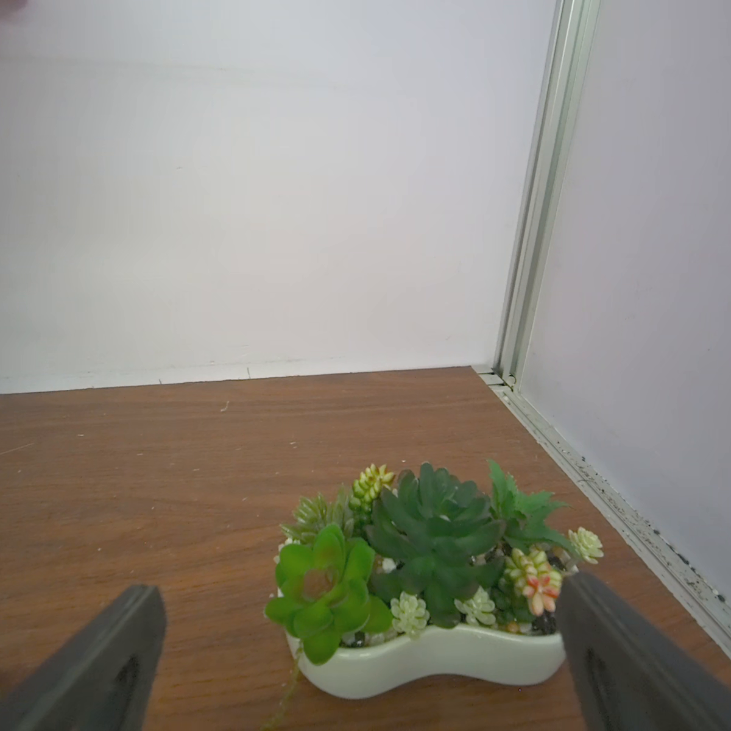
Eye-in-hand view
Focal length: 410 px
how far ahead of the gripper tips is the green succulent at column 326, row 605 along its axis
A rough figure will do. 2 in.
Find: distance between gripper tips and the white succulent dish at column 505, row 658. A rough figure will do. 6 in.
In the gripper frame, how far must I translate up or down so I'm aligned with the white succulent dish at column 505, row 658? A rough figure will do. Down: 4 in.
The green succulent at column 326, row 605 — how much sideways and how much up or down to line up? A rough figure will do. Left: 0 in, down: 3 in.
